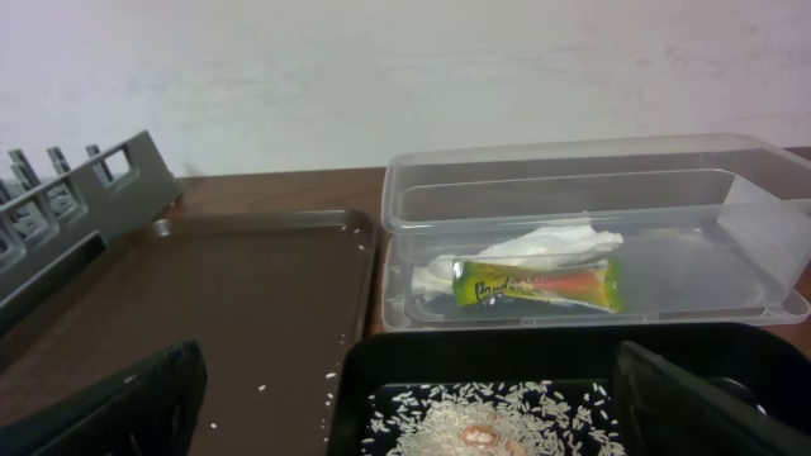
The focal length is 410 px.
Lateral offset direction of the green-and-yellow wrapper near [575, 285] relative to the TCP: left or right? Answer: right
From the fingertips, how far forward (along the gripper axis) is the green-and-yellow wrapper, in cm? A rough figure will do. Answer: around 21 cm
